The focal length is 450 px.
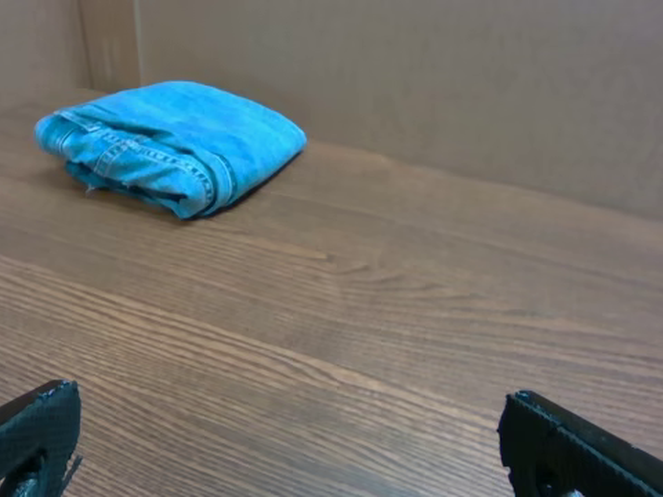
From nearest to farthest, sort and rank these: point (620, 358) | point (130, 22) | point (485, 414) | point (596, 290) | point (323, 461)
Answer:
point (323, 461), point (485, 414), point (620, 358), point (596, 290), point (130, 22)

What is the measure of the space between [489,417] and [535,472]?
229mm

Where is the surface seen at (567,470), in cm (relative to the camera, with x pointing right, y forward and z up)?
(3.9, 7.8, -3.7)

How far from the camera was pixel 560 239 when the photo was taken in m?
0.504

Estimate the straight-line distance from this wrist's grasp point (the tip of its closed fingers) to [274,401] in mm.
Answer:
196

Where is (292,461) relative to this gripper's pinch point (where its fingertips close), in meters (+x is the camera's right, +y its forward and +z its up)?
(-0.014, 0.154, -0.085)

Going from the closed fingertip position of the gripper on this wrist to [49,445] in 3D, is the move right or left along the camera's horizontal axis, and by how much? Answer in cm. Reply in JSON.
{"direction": "left", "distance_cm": 4.5}

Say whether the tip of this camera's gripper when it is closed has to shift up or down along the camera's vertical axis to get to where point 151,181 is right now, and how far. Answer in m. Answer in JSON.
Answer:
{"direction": "up", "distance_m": 0.095}

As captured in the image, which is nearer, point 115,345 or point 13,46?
point 115,345

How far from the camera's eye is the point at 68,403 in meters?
0.088

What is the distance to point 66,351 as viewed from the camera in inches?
11.06

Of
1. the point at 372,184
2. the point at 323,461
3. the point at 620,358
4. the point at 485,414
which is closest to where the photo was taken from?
the point at 323,461

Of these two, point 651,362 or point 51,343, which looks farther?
point 651,362

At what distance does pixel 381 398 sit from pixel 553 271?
9.87 inches

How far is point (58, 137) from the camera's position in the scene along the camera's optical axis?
40.1cm

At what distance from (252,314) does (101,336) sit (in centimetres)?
10.6

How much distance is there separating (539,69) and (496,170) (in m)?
0.126

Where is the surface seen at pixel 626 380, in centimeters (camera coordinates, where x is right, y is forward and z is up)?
(21.6, 34.6, -9.7)

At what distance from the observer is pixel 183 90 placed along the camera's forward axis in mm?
539

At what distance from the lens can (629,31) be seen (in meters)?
0.493

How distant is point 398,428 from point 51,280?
27.6 cm

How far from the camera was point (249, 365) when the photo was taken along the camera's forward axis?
0.297 metres

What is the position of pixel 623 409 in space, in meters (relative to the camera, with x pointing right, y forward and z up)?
(0.200, 0.323, -0.111)

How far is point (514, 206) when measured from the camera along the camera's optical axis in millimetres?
553

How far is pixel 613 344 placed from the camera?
0.377 m

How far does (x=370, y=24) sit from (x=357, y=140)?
14.3 centimetres

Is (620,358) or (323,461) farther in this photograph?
(620,358)
